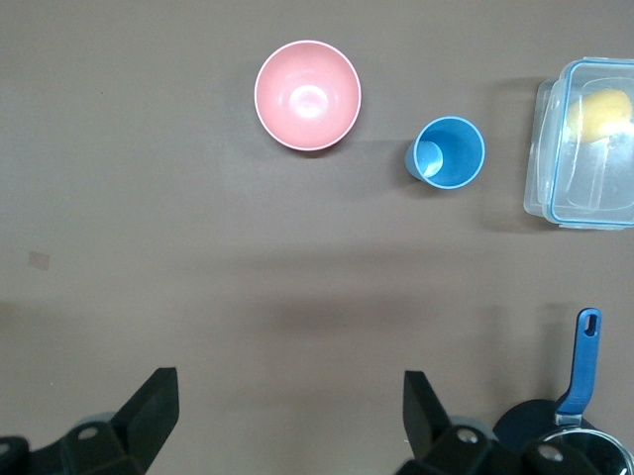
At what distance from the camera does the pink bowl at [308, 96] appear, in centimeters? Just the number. 52.1
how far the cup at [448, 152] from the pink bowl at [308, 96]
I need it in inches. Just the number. 8.1
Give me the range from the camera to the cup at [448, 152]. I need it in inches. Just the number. 20.7
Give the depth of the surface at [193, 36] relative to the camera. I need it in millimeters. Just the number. 523
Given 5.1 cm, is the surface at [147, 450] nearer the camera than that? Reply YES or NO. NO
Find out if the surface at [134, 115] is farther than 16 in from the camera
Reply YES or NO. YES
